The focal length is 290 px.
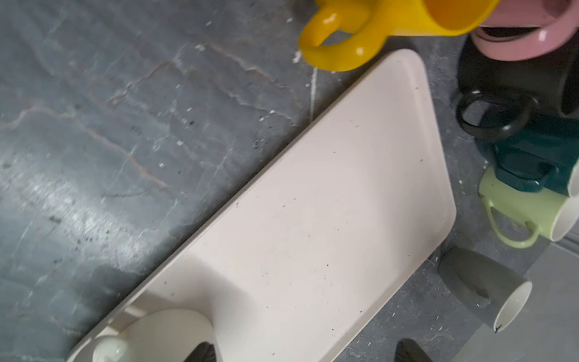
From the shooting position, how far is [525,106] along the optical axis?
25.0 cm

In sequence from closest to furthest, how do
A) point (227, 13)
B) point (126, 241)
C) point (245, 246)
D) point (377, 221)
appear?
point (227, 13) → point (126, 241) → point (245, 246) → point (377, 221)

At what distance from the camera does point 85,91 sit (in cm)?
17.2

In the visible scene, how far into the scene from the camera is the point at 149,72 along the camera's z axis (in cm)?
18.2

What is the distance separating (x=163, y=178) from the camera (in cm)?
20.6

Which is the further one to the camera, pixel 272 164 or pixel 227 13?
pixel 272 164

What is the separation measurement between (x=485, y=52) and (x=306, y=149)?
0.494 ft

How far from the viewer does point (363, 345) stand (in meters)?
0.42

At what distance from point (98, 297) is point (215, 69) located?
174mm

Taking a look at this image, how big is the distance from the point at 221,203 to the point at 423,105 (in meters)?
0.22

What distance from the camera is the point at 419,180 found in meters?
0.34

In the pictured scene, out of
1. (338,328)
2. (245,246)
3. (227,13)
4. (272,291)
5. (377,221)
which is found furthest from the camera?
(338,328)

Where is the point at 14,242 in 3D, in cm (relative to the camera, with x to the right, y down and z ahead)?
(-16.3, 3.5, 18.1)

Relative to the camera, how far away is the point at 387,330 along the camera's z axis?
0.44 meters

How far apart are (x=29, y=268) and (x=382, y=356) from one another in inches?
19.08

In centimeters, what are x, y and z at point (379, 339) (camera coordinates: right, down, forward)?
(14.6, 23.9, 44.3)

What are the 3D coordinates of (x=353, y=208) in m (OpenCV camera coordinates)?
(0.069, 0.027, 0.301)

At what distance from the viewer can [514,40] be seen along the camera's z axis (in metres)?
0.18

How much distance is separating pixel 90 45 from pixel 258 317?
24.9cm

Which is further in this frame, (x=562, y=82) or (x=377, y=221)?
(x=377, y=221)

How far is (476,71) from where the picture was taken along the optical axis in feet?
0.93

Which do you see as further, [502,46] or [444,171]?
[444,171]

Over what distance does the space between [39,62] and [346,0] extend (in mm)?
168
